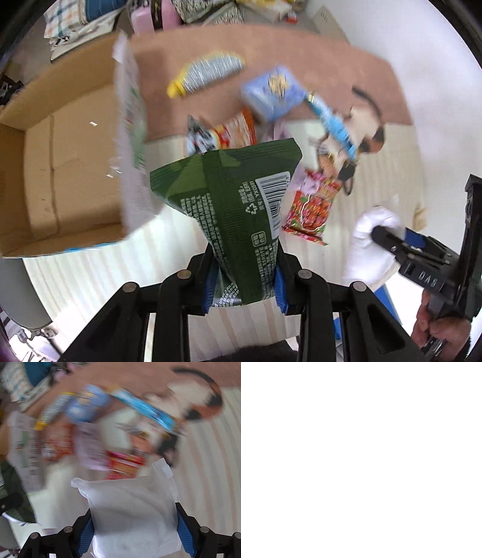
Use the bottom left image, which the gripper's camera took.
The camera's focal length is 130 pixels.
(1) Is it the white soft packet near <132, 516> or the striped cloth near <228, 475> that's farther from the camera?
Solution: The striped cloth is the farther one.
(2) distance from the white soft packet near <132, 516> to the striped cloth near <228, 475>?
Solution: About 220 millimeters, straight-line.
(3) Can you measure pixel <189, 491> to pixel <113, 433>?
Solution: Looks like 191 millimeters.
